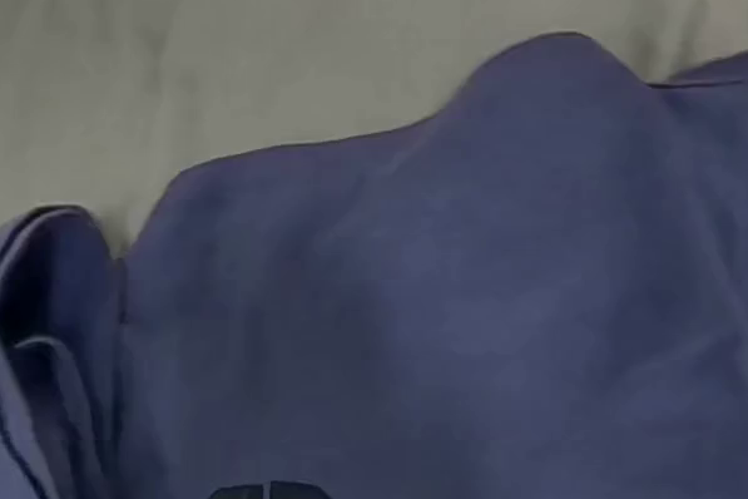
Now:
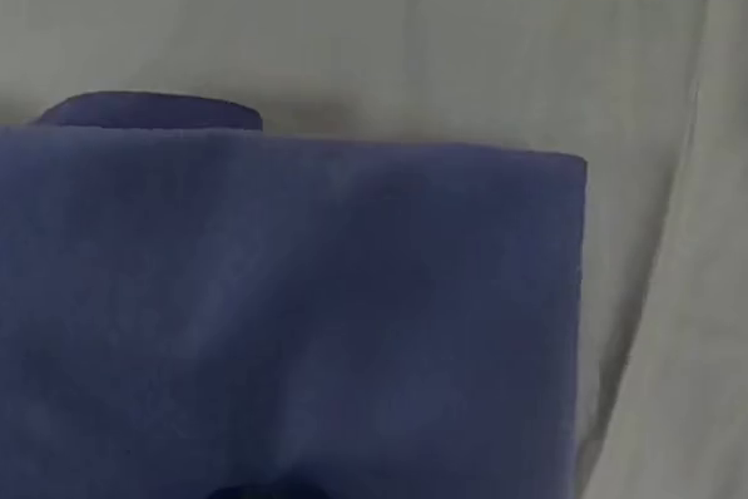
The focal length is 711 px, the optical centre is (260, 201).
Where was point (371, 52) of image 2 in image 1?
[8, 203]
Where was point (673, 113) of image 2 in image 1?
[139, 175]
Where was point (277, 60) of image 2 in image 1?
out of view
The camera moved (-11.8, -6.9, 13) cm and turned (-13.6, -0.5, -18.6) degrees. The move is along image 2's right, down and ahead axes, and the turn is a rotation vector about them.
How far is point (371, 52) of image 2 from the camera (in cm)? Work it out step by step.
In image 1: (8, 203)
Lens distortion: too large to triangulate
Depth ≈ 16.1 cm
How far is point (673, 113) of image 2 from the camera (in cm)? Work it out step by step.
In image 1: (139, 175)
Lens distortion: too large to triangulate
Depth ≈ 13.6 cm
